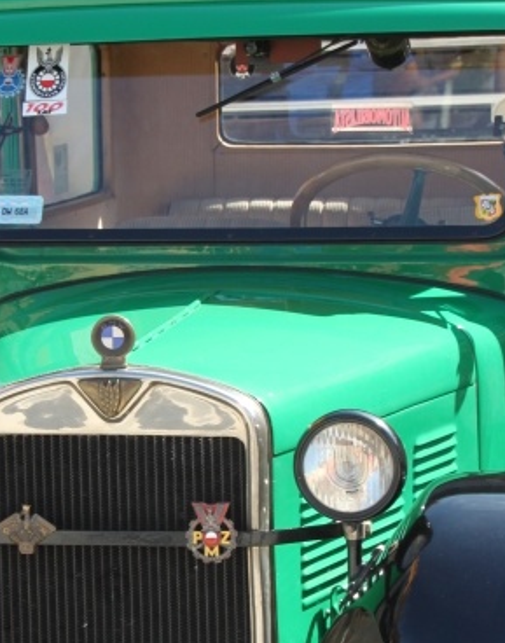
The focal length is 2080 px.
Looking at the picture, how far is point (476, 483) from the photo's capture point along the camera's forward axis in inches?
142

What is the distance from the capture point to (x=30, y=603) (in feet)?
11.3

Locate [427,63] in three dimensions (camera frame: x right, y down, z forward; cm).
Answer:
(34, -50, 415)

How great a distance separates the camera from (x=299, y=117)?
4310 millimetres

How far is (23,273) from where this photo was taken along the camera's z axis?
14.1 feet

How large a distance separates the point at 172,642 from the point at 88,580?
0.57ft

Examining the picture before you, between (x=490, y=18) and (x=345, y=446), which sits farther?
(x=490, y=18)

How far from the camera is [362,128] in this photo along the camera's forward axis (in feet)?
14.0

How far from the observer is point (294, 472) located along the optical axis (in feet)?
11.1

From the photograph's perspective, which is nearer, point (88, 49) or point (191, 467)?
point (191, 467)

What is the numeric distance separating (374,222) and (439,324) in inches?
13.3

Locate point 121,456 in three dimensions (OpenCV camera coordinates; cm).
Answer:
(-21, 22, 339)

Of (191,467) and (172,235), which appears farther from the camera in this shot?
(172,235)

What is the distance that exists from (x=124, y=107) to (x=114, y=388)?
1.09m

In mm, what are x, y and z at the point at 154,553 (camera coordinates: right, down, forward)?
(-160, 380, 3400)

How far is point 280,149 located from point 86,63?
435 millimetres

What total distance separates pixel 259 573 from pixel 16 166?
4.26 ft

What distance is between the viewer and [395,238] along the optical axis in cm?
413

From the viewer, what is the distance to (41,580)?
11.3 ft

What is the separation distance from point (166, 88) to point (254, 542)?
1.29 meters

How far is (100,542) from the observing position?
3.39 m
